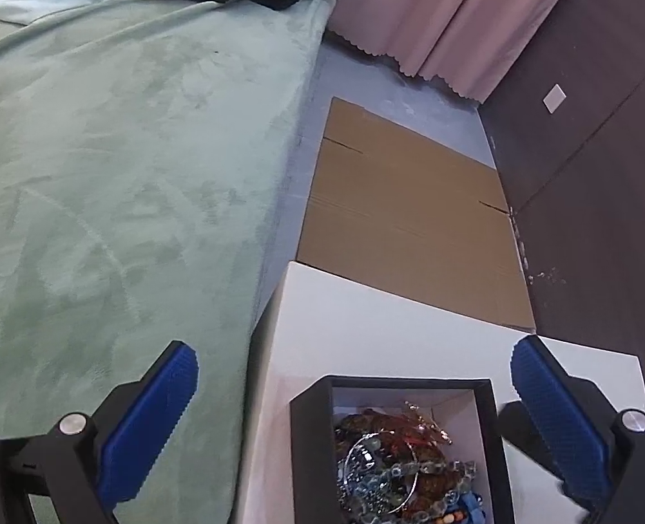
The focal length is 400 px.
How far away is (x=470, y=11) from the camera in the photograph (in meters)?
1.184

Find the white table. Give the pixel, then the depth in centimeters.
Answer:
(420, 320), 29.5 centimeters

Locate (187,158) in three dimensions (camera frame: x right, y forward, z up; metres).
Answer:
(-0.110, 0.300, 0.082)

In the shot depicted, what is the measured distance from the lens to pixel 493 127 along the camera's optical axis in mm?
1458

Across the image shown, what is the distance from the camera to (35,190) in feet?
0.741

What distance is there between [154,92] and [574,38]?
141.8cm

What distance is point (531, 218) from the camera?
1.130 m

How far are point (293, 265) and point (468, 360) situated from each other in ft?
0.506

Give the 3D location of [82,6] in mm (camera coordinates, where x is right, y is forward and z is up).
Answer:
(-305, 342, 300)

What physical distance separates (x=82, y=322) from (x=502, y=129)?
5.149 ft

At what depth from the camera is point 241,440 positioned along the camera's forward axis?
0.221m

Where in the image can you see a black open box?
[314,488]

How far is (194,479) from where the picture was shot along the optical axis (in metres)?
0.184

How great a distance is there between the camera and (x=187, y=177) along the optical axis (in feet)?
0.947

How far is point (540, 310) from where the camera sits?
0.993m

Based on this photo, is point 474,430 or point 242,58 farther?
point 242,58

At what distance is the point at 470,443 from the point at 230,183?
0.835 ft

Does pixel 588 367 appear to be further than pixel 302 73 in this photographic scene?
No

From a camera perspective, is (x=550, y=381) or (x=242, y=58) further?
(x=242, y=58)

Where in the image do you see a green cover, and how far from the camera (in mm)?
[33,205], 221 mm
